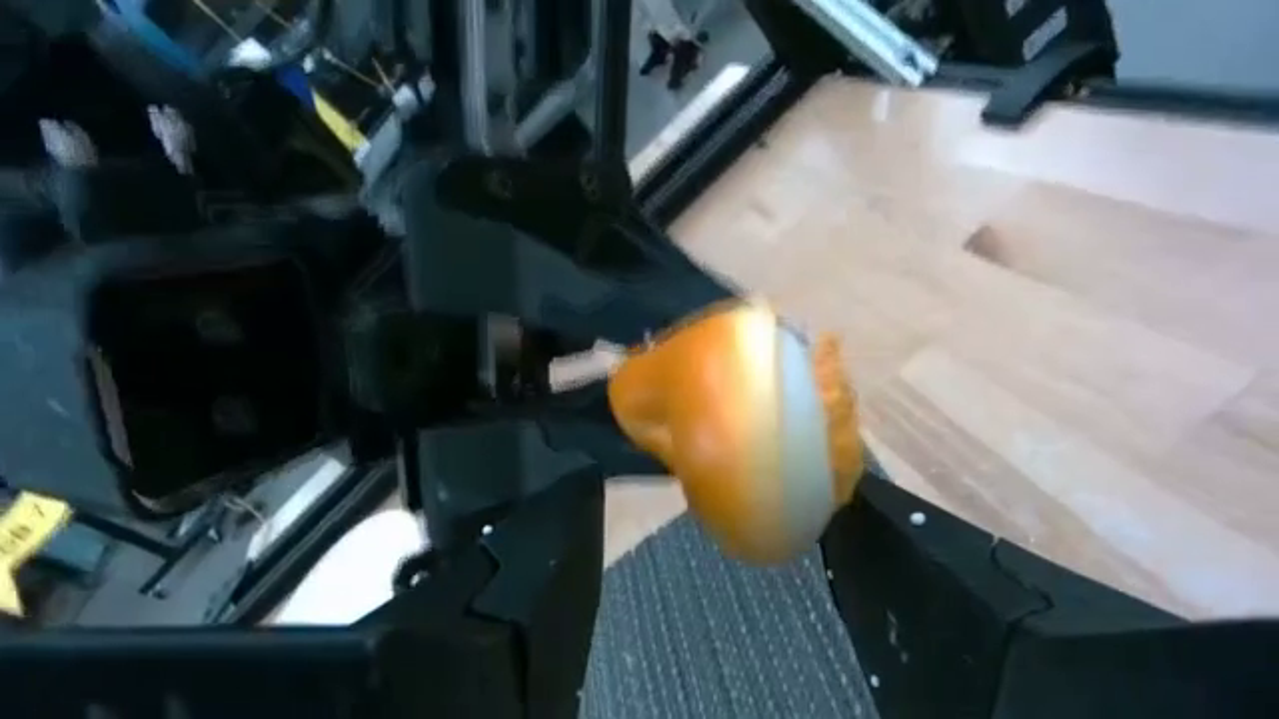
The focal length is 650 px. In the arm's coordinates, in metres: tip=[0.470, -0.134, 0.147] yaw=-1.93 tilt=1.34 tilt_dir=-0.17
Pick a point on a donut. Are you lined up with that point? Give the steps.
Donut: pixel (740, 450)
Where the gripper would land, going straight down: below the picture
Offset right in the picture ≈ 0.018 m
Offset up in the picture ≈ -0.019 m (measured in the arm's xy plane; from this camera angle, the point appears above the landing spot)
Picture right, in the arm's axes = (cos(yaw), sin(yaw)) = (cos(-1.93), sin(-1.93)) = (-0.352, -0.936)
Picture up, in the arm's axes = (-sin(yaw), cos(yaw)) = (0.936, -0.352)
Move = offset right × picture right + offset up × picture up = 0.018 × (-0.352, -0.936) + (-0.019) × (0.936, -0.352) = (-0.024, -0.010) m
New position = tip + move = (0.470, -0.134) + (-0.024, -0.010) = (0.446, -0.144) m
Length of the move = √((-0.024)² + (-0.010)²) = 0.026 m
Lined up (within 0.02 m)? 0.026 ≥ 0.02, so no
